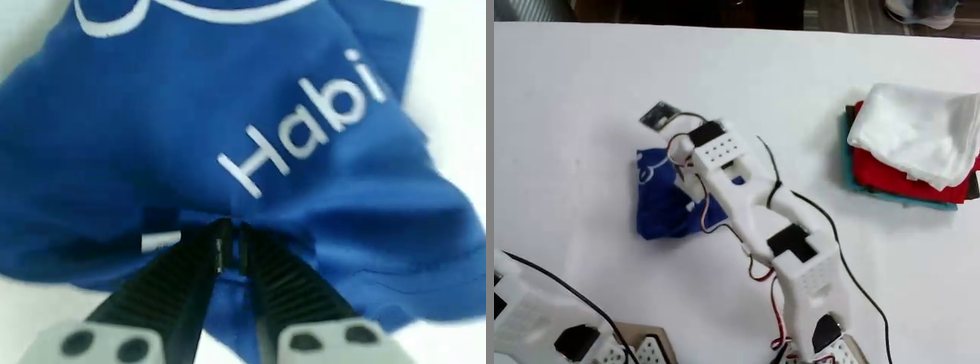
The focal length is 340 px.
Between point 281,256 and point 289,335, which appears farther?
point 281,256

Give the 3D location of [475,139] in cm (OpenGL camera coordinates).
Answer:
(9.2, 1.8, -14.0)

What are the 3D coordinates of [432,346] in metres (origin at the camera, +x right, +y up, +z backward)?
(0.093, -0.084, -0.175)

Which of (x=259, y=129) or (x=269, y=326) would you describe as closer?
(x=269, y=326)

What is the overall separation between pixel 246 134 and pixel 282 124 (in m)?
0.012

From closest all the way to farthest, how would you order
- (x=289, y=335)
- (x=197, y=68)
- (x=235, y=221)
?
(x=289, y=335)
(x=197, y=68)
(x=235, y=221)

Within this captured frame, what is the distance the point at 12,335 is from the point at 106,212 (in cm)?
10.7

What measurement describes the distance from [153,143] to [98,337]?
0.065 metres

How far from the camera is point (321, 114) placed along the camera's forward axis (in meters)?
0.111

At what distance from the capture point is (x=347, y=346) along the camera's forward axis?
72mm

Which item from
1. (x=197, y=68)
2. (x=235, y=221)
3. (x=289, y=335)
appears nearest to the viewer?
(x=289, y=335)

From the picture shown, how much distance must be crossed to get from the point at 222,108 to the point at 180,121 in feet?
0.049

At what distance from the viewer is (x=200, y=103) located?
113mm

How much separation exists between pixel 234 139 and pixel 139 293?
5.7 cm

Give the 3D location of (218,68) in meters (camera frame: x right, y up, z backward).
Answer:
(-0.010, 0.036, -0.109)

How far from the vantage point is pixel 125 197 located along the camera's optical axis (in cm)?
12.8

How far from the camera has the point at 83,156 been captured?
0.122 metres

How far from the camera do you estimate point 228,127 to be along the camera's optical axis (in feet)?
0.379

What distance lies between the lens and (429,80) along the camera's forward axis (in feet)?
0.437

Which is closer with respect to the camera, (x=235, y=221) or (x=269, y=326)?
(x=269, y=326)

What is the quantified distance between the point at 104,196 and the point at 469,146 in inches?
5.77

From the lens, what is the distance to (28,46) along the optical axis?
13.0 centimetres

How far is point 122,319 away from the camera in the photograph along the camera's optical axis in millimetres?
83
